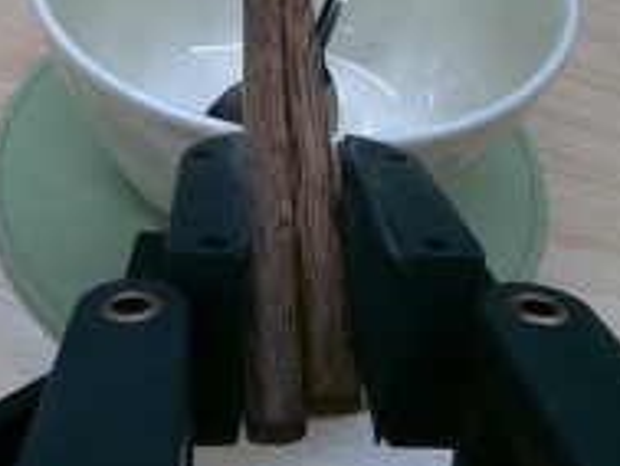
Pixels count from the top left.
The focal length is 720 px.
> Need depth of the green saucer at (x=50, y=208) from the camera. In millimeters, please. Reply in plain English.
Close to 186 millimeters.
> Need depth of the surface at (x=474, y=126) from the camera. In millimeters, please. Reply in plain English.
Close to 129 millimeters.
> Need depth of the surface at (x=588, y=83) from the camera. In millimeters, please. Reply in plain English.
Close to 251 millimeters.
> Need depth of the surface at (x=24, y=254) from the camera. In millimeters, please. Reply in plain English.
Close to 178 millimeters.
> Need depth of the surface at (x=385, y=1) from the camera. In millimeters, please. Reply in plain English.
Close to 209 millimeters.
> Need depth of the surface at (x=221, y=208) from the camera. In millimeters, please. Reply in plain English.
Close to 83 millimeters.
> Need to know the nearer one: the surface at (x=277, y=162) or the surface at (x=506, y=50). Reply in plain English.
The surface at (x=277, y=162) is nearer.
